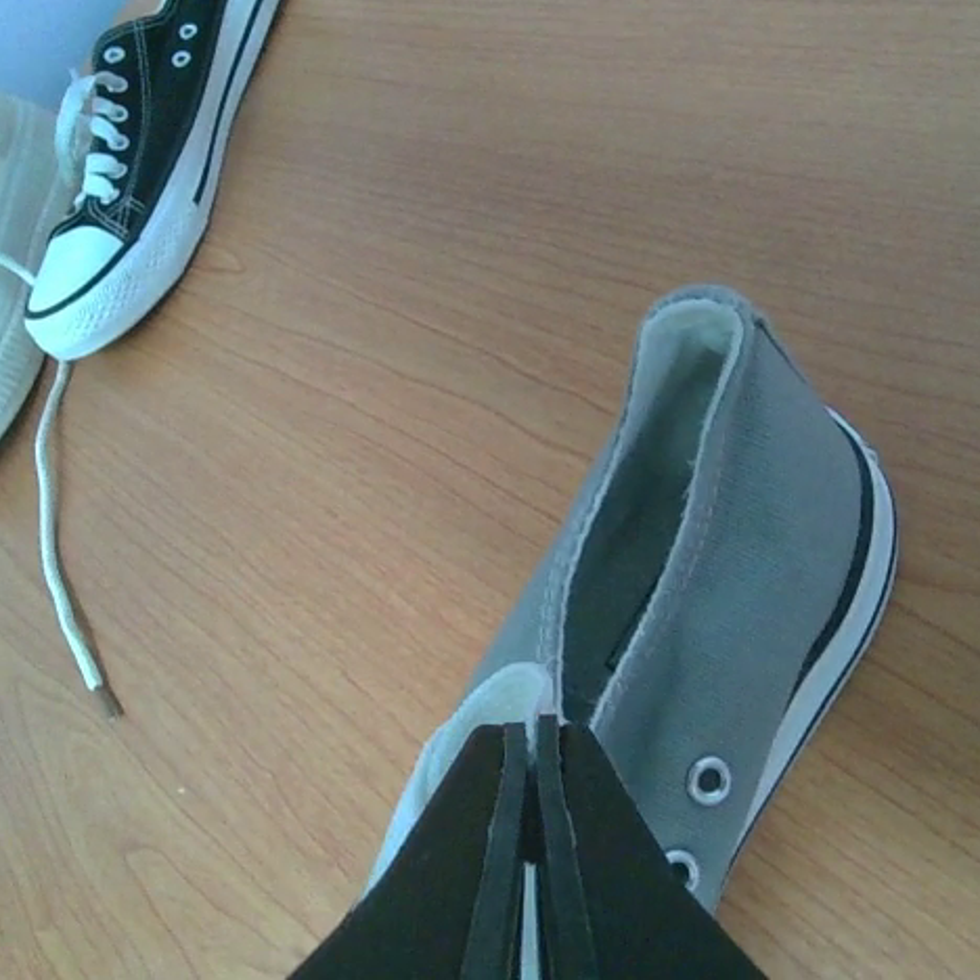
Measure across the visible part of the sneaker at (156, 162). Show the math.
Physical span ≈ 7.7 cm
Edge pixels: (59, 130), (216, 182)
Span in the image = √((216 - 59)² + (182 - 130)²) = 165 px
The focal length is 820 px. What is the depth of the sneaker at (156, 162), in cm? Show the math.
Depth = focal length · physical span / span in the image = 820 · 7.7 / 165 = 38.3 cm
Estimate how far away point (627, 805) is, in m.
0.070
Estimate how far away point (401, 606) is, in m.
0.252
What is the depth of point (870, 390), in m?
0.201
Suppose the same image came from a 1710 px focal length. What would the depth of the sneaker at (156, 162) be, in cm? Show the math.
Depth = focal length · physical span / span in the image = 1710 · 7.7 / 165 = 79.8 cm
